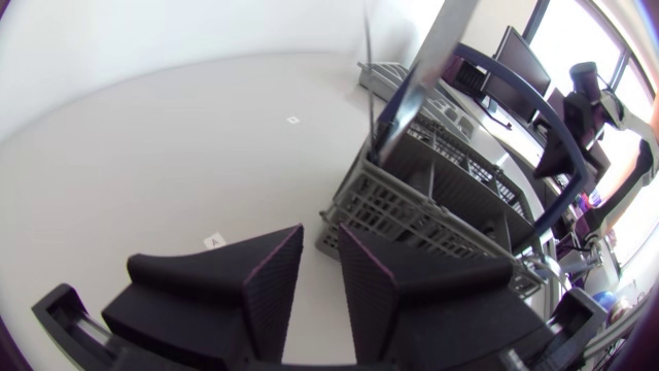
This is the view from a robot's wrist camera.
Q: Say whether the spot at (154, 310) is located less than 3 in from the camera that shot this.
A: yes
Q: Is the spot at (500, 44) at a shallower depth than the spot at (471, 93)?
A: yes
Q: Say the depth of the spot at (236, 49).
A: 19.2 in
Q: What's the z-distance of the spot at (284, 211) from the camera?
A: 9.5 in
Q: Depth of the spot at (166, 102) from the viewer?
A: 11.8 in
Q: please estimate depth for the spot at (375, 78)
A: 21.3 in
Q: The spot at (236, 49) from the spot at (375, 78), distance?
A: 13.7 in
